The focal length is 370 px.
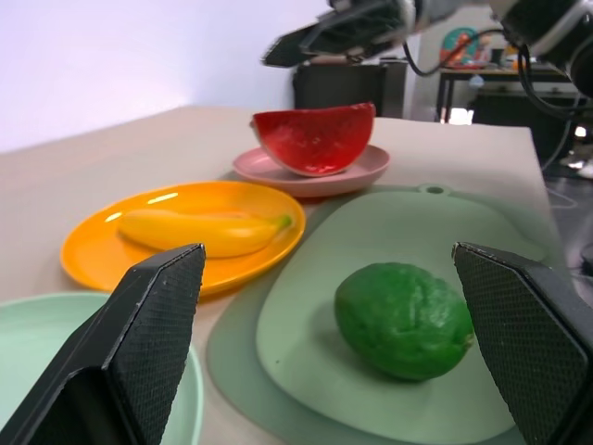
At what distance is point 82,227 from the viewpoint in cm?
30.2

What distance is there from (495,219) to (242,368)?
26.7 cm

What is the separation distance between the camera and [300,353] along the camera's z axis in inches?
7.86

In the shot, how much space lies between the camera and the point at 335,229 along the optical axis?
32.5 cm

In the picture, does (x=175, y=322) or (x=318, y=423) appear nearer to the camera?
(x=175, y=322)

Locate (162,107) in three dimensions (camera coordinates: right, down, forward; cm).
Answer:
(-31.9, -27.8, 86.8)

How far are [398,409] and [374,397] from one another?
12mm

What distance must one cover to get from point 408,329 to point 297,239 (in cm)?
13.7

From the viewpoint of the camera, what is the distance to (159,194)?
1.217 ft

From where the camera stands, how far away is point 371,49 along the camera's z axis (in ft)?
0.897

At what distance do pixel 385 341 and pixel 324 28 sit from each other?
0.213 metres

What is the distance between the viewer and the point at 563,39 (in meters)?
0.297

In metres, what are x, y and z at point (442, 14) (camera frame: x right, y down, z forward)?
(0.118, -0.169, 0.292)

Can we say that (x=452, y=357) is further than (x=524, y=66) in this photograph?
No

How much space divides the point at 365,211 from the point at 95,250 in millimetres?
239

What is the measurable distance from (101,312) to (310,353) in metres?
0.152

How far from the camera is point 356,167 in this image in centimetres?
46.4

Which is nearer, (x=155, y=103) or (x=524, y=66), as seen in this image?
(x=524, y=66)

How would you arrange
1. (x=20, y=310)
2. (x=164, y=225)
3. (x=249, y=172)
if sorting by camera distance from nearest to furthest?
(x=20, y=310) < (x=164, y=225) < (x=249, y=172)

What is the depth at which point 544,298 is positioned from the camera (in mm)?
65

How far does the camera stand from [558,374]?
0.199 feet

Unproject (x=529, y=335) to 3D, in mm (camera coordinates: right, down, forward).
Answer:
(44, 21, 68)

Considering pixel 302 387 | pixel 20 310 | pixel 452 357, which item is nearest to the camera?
pixel 452 357
